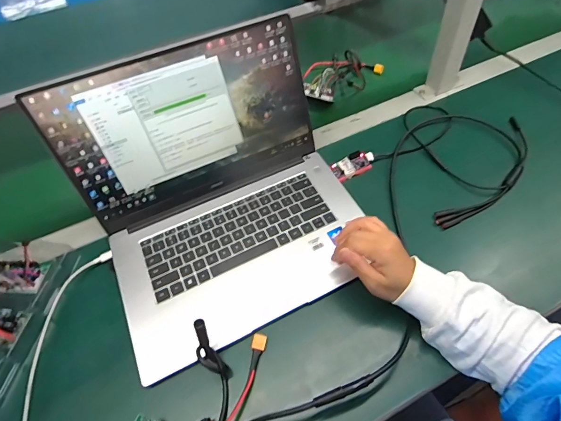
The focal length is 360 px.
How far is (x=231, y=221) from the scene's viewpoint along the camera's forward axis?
0.55 metres

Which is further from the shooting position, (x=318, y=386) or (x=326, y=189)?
(x=326, y=189)

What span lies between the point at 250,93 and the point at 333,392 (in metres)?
0.40

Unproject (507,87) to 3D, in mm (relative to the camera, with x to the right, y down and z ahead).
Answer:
(471, -255, 715)

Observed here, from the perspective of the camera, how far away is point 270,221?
1.784 feet

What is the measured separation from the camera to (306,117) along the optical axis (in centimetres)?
58.1

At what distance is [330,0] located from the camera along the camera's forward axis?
36.89 inches

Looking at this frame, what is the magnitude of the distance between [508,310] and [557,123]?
1.589ft

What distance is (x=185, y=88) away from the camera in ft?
1.61

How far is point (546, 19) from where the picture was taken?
957mm

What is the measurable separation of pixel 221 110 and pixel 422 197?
33.2cm

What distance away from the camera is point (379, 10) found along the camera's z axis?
0.94 m

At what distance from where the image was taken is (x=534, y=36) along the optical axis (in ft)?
3.19

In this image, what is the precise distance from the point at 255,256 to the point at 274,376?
0.526 feet

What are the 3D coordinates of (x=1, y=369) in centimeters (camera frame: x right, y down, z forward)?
(-33.6, 19.1, 45.2)

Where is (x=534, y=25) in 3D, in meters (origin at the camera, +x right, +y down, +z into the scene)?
(0.712, -0.520, 0.960)

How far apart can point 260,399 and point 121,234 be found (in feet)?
1.02

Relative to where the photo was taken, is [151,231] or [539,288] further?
[151,231]

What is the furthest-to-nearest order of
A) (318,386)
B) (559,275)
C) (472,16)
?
(472,16) → (559,275) → (318,386)

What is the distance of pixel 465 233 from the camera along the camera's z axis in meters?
0.51

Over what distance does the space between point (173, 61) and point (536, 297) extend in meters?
0.56

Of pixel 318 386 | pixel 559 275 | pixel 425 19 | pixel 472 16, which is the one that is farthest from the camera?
pixel 425 19

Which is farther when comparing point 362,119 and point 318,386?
point 362,119
